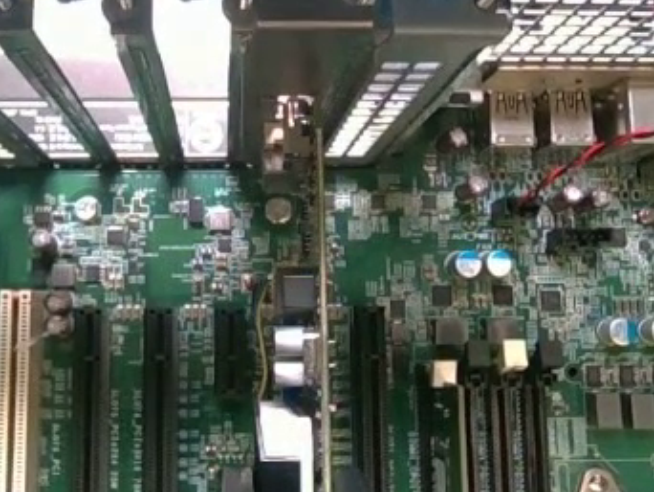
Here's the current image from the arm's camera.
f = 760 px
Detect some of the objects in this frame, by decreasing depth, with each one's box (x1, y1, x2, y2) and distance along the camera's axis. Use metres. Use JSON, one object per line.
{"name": "cylindrical capacitor", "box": [446, 251, 484, 280], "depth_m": 0.224}
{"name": "cylindrical capacitor", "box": [595, 316, 629, 348], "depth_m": 0.224}

